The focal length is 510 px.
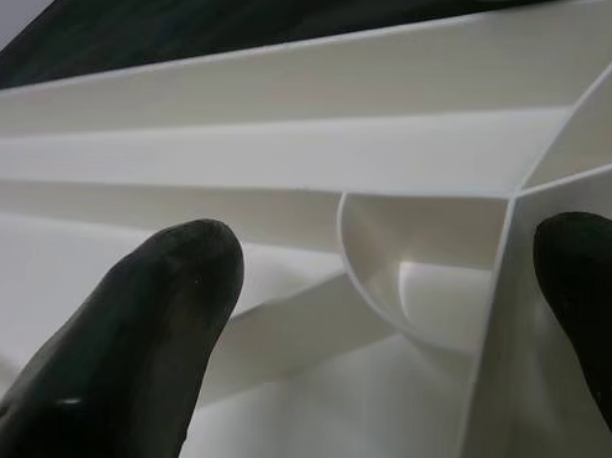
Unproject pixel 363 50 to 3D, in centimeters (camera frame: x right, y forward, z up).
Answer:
(1.9, 16.3, 5.9)

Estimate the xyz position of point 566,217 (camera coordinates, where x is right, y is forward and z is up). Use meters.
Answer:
(0.047, 0.087, 0.002)

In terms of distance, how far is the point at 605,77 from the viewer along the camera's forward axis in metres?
0.103

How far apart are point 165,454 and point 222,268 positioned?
0.032 meters

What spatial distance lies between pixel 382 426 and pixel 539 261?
5.2 centimetres

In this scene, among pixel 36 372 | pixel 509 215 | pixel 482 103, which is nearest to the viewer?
pixel 36 372

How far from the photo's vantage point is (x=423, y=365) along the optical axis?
11.5cm

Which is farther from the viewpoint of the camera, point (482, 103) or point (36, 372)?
point (482, 103)

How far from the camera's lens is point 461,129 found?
6.04 inches

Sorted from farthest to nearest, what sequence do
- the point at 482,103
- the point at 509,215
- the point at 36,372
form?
the point at 482,103 > the point at 509,215 > the point at 36,372

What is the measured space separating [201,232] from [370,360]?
54 mm

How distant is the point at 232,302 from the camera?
103 millimetres

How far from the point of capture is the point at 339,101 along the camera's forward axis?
0.602 ft

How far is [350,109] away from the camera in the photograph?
18.1 cm

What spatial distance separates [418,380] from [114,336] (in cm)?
7.2

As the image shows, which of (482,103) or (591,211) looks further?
(482,103)

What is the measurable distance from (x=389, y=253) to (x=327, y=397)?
38 millimetres

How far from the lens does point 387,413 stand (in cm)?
11.4

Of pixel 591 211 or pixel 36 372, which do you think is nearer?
pixel 36 372

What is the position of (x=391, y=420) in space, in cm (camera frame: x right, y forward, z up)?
(1.9, 11.3, -4.2)

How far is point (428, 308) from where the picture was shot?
4.76 inches

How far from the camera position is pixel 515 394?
9.2 centimetres

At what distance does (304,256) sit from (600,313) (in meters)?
0.088
